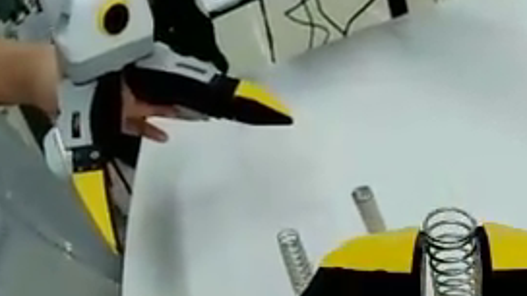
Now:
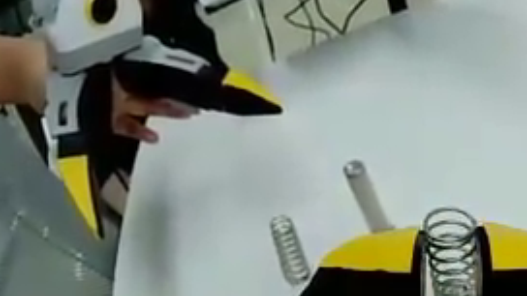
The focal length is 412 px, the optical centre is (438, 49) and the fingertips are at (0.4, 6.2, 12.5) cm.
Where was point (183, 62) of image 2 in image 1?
[194, 71]
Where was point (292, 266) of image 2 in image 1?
[300, 276]
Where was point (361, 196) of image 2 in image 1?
[370, 217]
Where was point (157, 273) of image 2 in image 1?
[165, 275]
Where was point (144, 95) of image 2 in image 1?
[154, 101]
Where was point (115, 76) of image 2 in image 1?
[125, 82]
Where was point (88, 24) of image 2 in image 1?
[100, 34]
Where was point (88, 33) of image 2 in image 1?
[100, 43]
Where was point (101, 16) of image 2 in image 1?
[113, 26]
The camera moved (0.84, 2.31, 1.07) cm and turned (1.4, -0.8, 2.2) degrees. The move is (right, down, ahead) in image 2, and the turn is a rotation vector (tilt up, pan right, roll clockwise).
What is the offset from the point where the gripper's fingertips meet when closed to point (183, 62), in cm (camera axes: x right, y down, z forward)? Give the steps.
In image 1: (194, 71)
Lens distortion: too large to triangulate
Depth by eye ≈ 24.3 cm
Right of the camera ≈ -17.5 cm
Down from the camera ≈ 0.9 cm
From the fingertips = (right, down, depth) - fingertips = (-17.5, 0.9, 24.3) - (0.4, 6.2, 12.5) = (-17.9, -5.3, 11.8) cm
Is that point where the fingertips would close? no
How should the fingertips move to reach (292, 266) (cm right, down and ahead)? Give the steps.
In image 1: (300, 276)
Lens distortion: too large to triangulate
Depth by eye ≈ 20.9 cm
Right of the camera ≈ -8.7 cm
Down from the camera ≈ 12.9 cm
From the fingertips = (right, down, depth) - fingertips = (-8.7, 12.9, 20.9) - (0.4, 6.2, 12.5) = (-9.1, 6.7, 8.4) cm
Is that point where the fingertips would close? no
